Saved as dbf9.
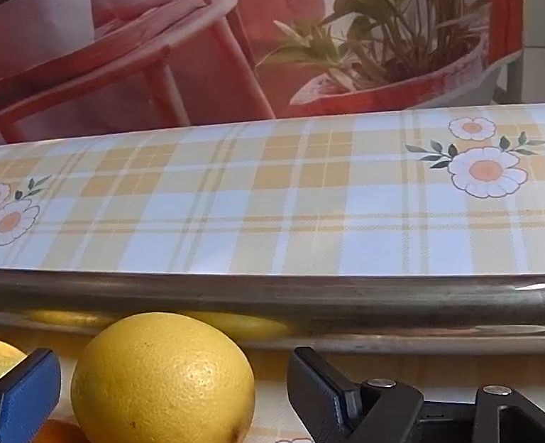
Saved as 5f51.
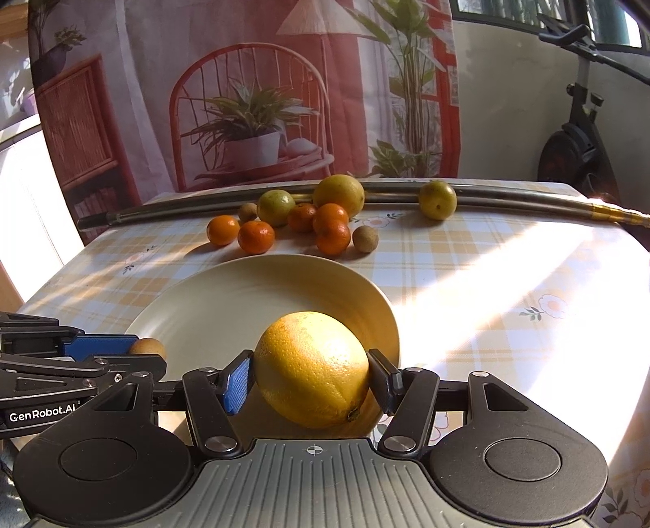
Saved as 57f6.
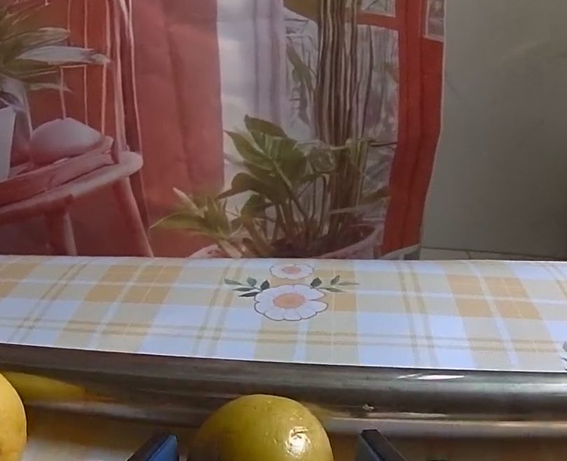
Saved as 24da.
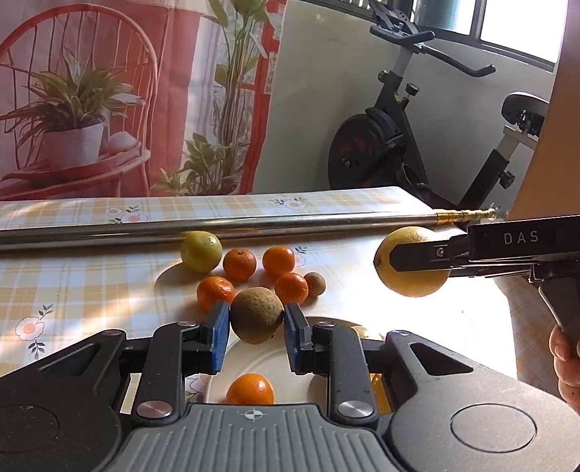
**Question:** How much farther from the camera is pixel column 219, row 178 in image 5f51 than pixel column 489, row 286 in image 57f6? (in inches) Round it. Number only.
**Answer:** 17

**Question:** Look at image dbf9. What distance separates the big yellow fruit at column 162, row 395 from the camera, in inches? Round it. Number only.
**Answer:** 6

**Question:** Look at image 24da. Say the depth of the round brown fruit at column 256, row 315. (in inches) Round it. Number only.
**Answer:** 5

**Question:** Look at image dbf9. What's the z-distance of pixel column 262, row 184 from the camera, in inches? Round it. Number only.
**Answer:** 11

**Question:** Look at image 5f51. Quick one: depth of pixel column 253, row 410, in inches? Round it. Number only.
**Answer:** 6

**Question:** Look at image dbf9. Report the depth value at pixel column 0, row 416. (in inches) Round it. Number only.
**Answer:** 4

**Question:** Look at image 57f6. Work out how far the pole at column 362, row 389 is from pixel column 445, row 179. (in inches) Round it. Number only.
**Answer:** 44

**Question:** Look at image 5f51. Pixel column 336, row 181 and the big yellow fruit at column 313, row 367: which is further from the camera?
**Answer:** pixel column 336, row 181

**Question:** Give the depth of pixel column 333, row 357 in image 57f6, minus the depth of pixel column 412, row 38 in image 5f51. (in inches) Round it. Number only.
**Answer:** -16

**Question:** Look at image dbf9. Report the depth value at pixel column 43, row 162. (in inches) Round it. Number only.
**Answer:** 13

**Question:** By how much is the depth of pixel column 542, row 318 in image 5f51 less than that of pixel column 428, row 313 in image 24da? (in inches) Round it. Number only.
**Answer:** 8

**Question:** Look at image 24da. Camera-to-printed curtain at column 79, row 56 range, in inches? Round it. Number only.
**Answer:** 19

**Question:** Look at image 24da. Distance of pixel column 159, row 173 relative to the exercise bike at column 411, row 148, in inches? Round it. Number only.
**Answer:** 36

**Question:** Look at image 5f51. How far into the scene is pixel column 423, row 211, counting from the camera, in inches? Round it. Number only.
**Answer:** 13

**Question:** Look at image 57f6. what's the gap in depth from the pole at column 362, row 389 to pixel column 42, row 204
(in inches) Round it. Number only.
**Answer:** 16

